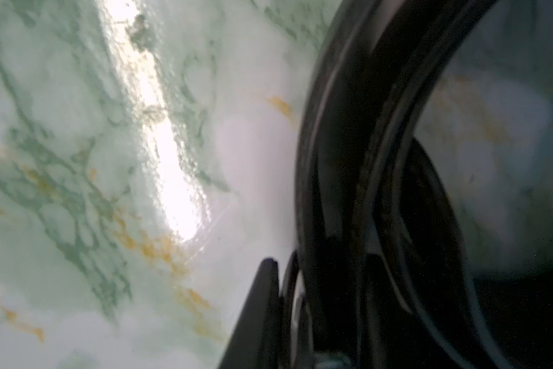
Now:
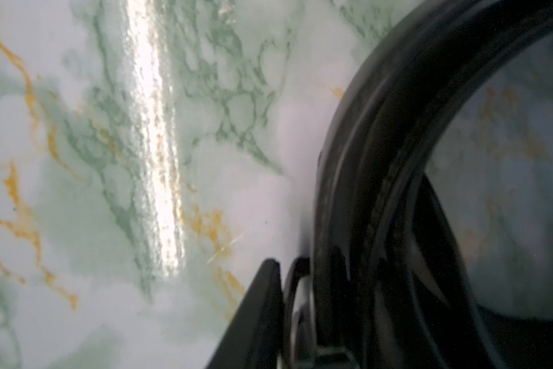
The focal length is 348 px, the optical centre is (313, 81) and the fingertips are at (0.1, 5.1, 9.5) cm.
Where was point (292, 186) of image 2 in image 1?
[241, 201]
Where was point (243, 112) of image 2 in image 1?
[176, 134]
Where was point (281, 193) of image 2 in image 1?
[230, 210]
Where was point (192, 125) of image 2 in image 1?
[124, 154]
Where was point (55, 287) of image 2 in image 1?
[18, 323]
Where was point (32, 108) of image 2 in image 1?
out of view
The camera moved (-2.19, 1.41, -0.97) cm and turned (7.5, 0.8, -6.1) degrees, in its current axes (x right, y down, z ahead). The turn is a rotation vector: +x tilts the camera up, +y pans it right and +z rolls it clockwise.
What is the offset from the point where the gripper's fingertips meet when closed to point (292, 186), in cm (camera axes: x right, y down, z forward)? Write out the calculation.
Same point in image 1: (241, 201)
Lens distortion: small
With the camera's turn undone = (241, 201) rotated by (-7.5, -0.8, 6.1) degrees = (216, 246)
Parallax in x = 216 - 292 = -76 px
Pixels from centre = 216 - 313 = -97 px
Depth = (focal length · move right - pixels from centre · move ahead) / parallax = (348 · (-2.19) - (-97) · (-0.97)) / (-76) = (-762.12 - 94.09) / (-76) = -856.21 / (-76) = 11.3 cm
Right of the camera ≈ -0.7 cm
Down from the camera ≈ 3.2 cm
From the fingertips = (right, down, depth) - fingertips = (-0.7, 3.2, 11.3) - (0.1, 5.1, 9.5) = (-0.8, -1.9, 1.8) cm
Between the fingers? no
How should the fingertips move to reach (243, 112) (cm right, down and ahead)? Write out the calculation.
Same point in image 1: (176, 134)
Lens distortion: small
With the camera's turn undone = (176, 134) rotated by (-7.5, -0.8, 6.1) degrees = (159, 166)
Parallax in x = 159 - 243 = -84 px
Pixels from centre = 159 - 313 = -154 px
Depth = (focal length · move right - pixels from centre · move ahead) / parallax = (348 · (-2.19) - (-154) · (-0.97)) / (-84) = (-762.12 - 149.38) / (-84) = -911.5 / (-84) = 10.9 cm
Right of the camera = (x - centre x) · depth / focal length = (243 - 313) · 10.9 / 348 = -2.2 cm
Down from the camera = (y - centre y) · depth / focal length = (112 - 81) · 10.9 / 348 = 1.0 cm
From the fingertips = (right, down, depth) - fingertips = (-2.2, 1.0, 10.9) - (0.1, 5.1, 9.5) = (-2.3, -4.1, 1.4) cm
Between the fingers? no
